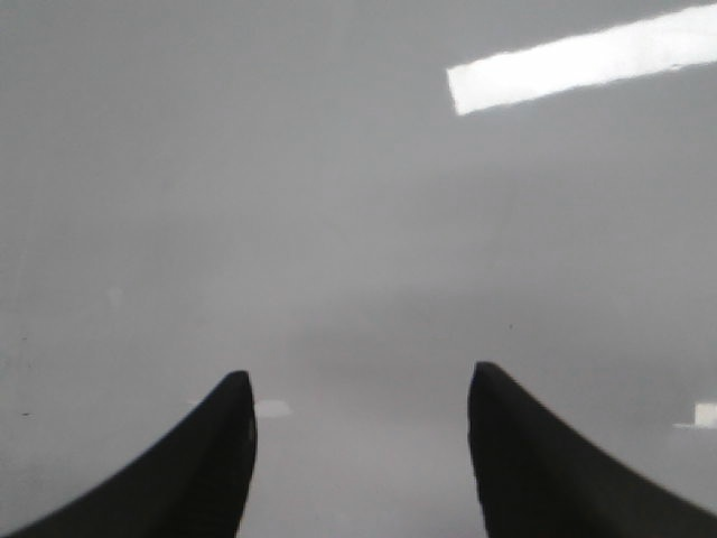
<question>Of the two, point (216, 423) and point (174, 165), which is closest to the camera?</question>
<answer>Point (216, 423)</answer>
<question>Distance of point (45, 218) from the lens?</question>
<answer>34.1 centimeters</answer>
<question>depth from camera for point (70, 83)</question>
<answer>33.6 centimeters</answer>
